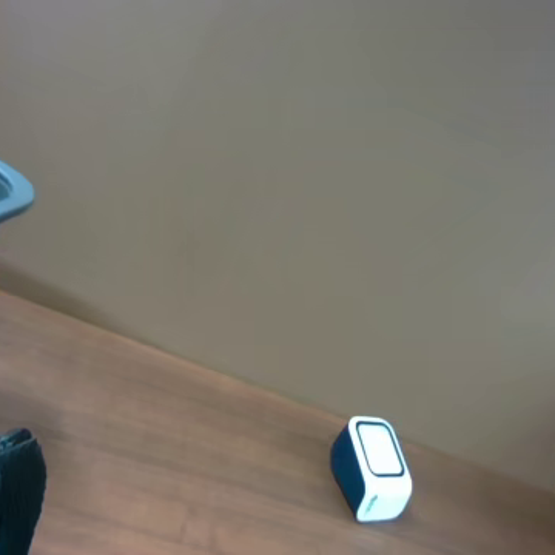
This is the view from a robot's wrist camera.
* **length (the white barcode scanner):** 5.7 inches
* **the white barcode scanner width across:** 3.9 inches
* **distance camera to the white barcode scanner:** 26.9 inches
